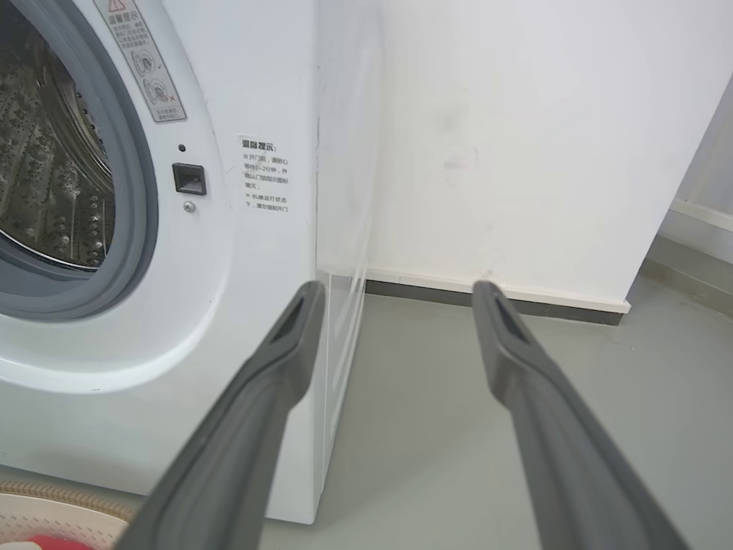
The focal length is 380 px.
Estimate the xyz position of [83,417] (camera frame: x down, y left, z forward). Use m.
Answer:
(0.162, 0.320, 0.441)

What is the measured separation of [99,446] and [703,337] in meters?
1.35

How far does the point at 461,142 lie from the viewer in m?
0.81

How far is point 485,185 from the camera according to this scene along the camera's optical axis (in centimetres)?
84.9

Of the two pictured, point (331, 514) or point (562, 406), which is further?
point (331, 514)

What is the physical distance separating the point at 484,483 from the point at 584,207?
63.7cm

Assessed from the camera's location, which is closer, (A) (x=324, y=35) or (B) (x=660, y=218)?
(A) (x=324, y=35)

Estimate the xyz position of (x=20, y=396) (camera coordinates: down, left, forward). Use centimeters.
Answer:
(13.8, 39.2, 43.9)

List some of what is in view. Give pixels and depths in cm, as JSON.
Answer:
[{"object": "white wall", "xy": [518, 137], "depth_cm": 79.0}]

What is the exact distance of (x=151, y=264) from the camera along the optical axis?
1.117 ft

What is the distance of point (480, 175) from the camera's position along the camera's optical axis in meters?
0.84

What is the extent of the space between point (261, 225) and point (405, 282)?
0.74 meters

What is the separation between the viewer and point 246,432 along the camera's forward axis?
0.232 feet

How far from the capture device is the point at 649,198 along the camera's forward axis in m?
0.81

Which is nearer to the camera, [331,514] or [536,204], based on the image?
[331,514]

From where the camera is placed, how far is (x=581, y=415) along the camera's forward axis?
6.7cm

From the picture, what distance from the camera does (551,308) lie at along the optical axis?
97.2cm

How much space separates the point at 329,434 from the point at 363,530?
0.491ft
